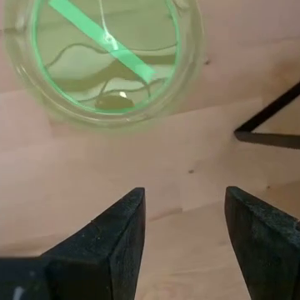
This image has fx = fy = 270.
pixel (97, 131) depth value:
24.2 cm
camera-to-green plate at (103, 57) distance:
23.3 cm
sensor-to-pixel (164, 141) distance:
25.1 cm
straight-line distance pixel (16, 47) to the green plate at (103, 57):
7.0 cm
